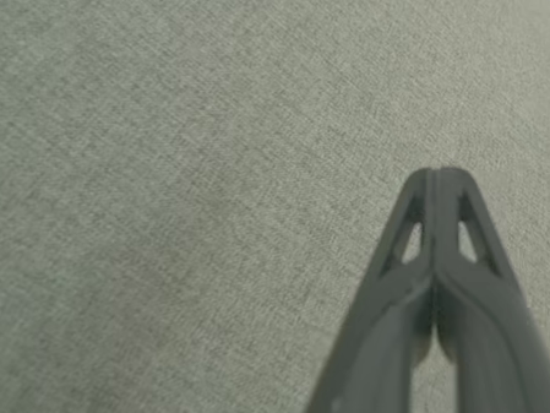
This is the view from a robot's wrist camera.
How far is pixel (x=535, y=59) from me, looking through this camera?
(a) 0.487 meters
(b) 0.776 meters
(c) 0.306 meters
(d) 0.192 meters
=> c
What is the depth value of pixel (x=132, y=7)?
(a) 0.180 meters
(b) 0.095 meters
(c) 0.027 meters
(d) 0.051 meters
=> a
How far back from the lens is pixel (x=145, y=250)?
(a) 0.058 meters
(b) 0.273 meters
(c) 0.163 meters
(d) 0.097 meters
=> c
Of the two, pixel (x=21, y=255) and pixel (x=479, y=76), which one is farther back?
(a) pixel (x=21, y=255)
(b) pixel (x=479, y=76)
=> b
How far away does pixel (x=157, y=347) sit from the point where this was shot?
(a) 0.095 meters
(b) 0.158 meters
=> b
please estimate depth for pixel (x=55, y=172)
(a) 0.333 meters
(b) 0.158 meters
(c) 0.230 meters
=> b
